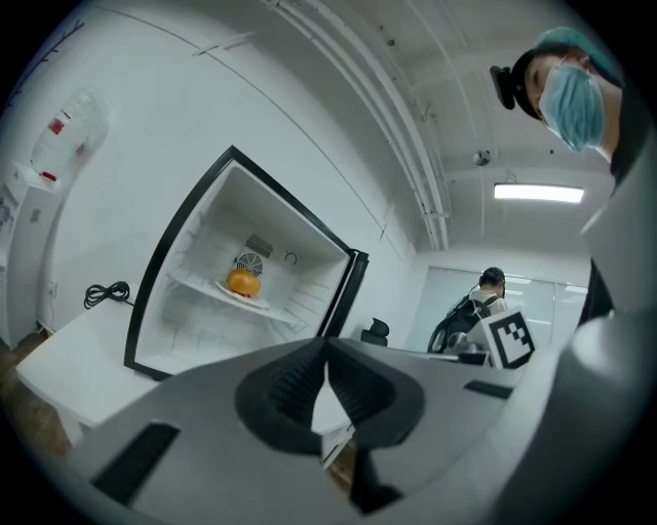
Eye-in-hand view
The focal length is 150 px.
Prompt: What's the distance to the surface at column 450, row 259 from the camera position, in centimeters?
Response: 235.5cm.

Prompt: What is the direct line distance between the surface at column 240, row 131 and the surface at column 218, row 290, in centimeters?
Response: 103.8cm.

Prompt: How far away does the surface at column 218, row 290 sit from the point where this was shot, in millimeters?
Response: 307mm.

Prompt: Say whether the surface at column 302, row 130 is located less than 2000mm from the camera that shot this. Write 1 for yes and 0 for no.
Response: 1

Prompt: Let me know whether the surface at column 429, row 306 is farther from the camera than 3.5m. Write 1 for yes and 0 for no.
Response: 0

